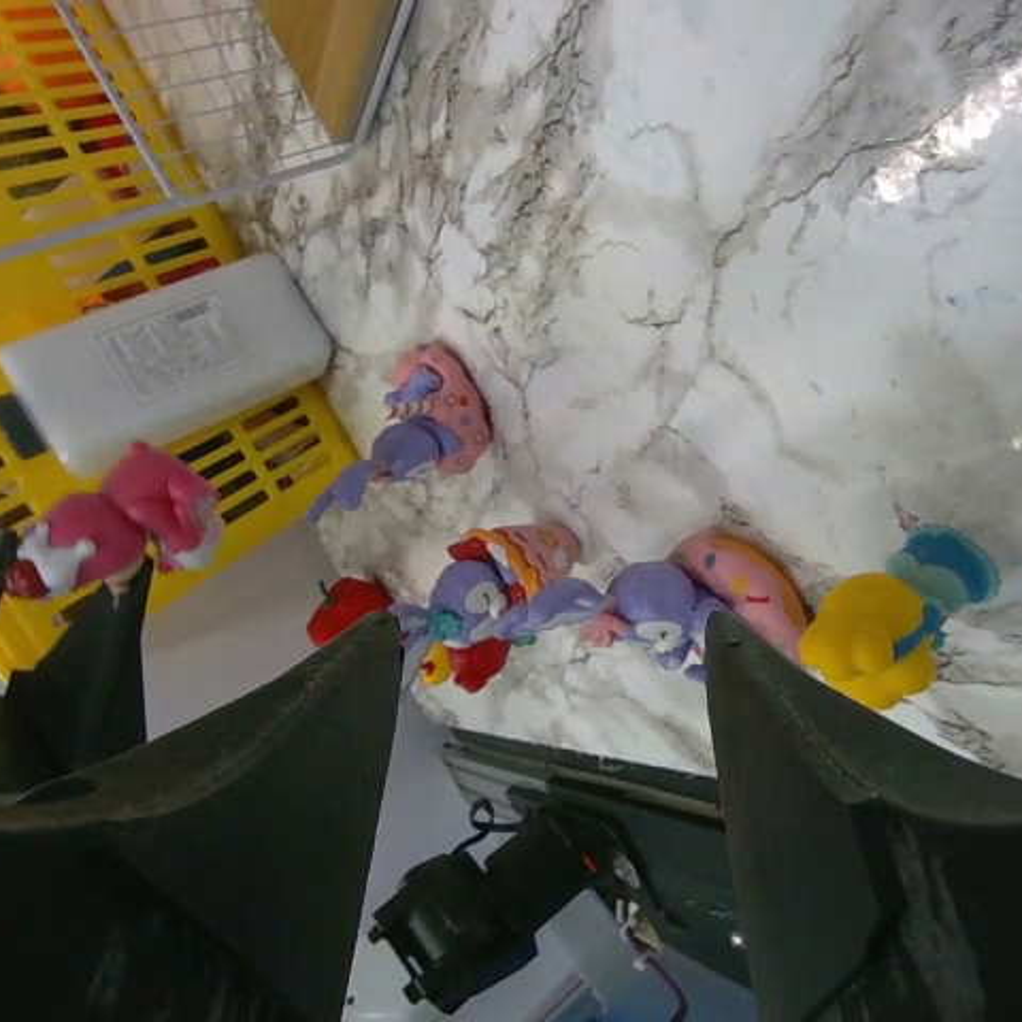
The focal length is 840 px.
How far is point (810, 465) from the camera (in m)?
0.25
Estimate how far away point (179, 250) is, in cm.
53.8
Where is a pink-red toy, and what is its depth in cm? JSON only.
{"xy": [94, 537], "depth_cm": 26.2}
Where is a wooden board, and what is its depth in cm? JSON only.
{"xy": [335, 41], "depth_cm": 31.0}
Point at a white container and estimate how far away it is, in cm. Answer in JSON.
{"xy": [165, 363], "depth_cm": 46.6}
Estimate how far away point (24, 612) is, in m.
0.45
